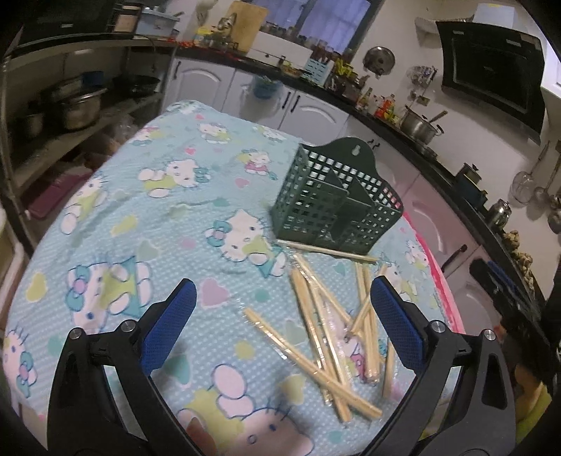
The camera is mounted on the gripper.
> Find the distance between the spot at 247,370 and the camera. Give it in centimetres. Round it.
16 cm
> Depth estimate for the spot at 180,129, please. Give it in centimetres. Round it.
44 cm
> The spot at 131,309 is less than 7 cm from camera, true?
Nope
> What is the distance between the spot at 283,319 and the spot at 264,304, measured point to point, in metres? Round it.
0.03 m
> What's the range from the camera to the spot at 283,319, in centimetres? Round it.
22 cm
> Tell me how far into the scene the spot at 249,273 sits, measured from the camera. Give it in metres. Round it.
0.24 m
